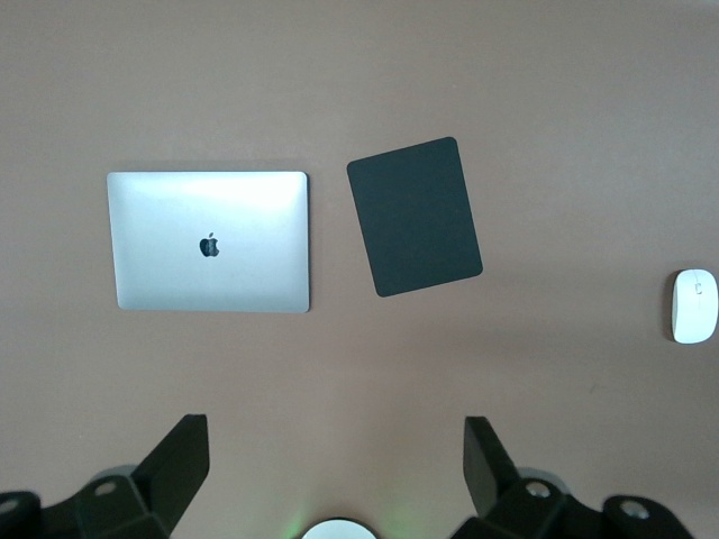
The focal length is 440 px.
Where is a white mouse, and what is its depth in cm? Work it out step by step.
Location: (694, 309)
Opposite edges: (695, 270), (695, 343)
Apparent size = 343 - 270 = 73 px
Real size: about 11.0 cm
Depth = focal length * real size / apparent size = 440 * 11.0 / 73 = 66.3 cm
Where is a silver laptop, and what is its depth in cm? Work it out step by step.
Location: (206, 240)
Opposite edges: (112, 241), (308, 241)
Apparent size = 308 - 112 = 196 px
Real size: about 30.5 cm
Depth = focal length * real size / apparent size = 440 * 30.5 / 196 = 68.5 cm
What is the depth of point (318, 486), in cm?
72.2
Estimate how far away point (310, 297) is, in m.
0.67
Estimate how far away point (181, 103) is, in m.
0.64
